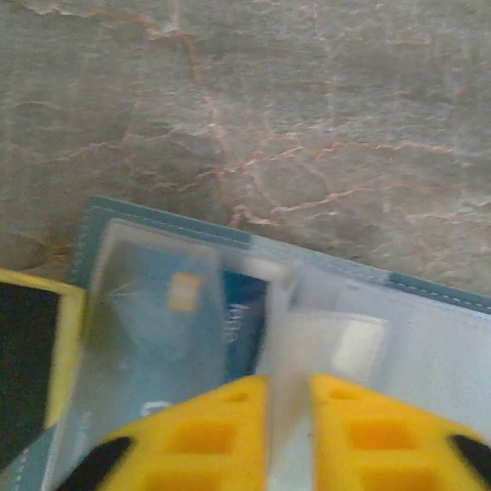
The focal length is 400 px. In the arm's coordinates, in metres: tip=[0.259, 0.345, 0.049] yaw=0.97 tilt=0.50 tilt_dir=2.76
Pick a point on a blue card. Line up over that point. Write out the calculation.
Blue card: pixel (241, 307)
Spot straight below the gripper: (300, 363)
Offset right in the image ≈ -0.018 m
Offset up in the image ≈ 0.016 m
Image right, in the arm's axes = (cos(yaw), sin(yaw)) = (cos(0.97), sin(0.97)) = (0.565, 0.825)
Image up, in the arm's axes = (-sin(yaw), cos(yaw)) = (-0.825, 0.565)
Move = offset right * image right + offset up * image up = -0.018 * (0.565, 0.825) + 0.016 * (-0.825, 0.565) = (-0.023, -0.006) m
New position = tip + move = (0.259, 0.345) + (-0.023, -0.006) = (0.236, 0.339) m
Distance to move = sqrt((-0.023)^2 + (-0.006)^2) = 0.024 m
Already lined up (within 0.02 m)? 0.024 >= 0.02, so no
